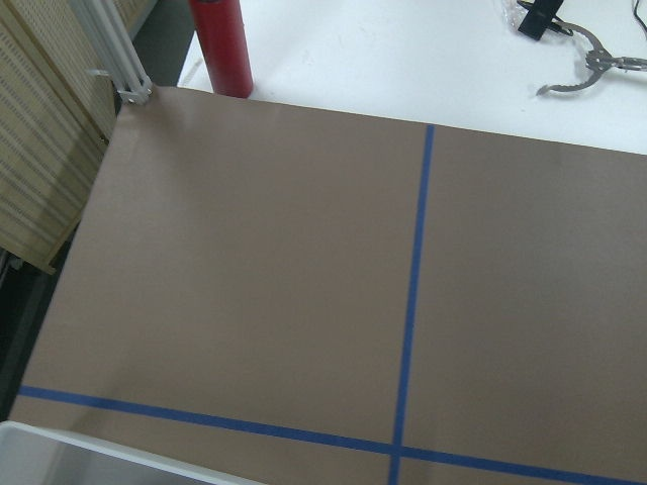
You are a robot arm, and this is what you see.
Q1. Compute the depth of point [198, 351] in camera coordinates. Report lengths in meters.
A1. About 0.513 m.

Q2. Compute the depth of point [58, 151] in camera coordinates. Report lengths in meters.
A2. About 1.226 m.

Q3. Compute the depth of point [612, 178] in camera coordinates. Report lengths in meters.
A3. About 0.599 m.

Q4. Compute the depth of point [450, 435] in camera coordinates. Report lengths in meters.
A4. About 0.489 m.

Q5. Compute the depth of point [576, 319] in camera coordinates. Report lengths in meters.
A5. About 0.535 m.

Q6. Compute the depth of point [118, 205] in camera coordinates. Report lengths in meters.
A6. About 0.572 m.

